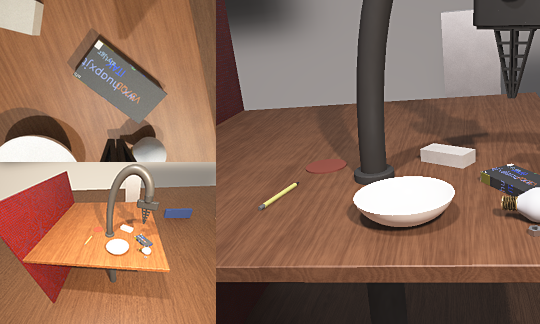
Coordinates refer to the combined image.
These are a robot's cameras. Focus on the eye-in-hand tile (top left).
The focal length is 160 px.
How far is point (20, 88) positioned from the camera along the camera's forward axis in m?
0.31

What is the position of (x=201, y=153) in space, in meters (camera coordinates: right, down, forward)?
(0.198, 0.155, 0.343)

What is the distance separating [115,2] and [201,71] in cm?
20.0

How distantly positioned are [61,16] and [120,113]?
0.702 feet

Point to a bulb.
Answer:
(149, 152)

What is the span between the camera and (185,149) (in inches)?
13.40

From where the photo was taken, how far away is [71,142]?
0.34m

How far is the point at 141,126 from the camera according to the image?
12.91 inches

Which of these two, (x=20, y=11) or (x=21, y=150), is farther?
(x=21, y=150)

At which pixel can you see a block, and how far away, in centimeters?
[12,12], 24.4 centimeters

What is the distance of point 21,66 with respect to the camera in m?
0.30

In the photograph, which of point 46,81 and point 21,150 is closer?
point 46,81

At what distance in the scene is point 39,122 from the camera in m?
0.33

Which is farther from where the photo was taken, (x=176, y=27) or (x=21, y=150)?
(x=21, y=150)

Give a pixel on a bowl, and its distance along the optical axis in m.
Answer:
[34,154], 0.347 m

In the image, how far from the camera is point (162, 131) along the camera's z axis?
13.01 inches

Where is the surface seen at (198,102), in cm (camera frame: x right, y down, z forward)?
(17.7, 4.2, 31.2)

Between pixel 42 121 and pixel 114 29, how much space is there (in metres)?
0.24

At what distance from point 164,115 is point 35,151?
0.943 ft

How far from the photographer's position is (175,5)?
26.6 cm

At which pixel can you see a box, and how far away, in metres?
(119, 82), 0.280 metres
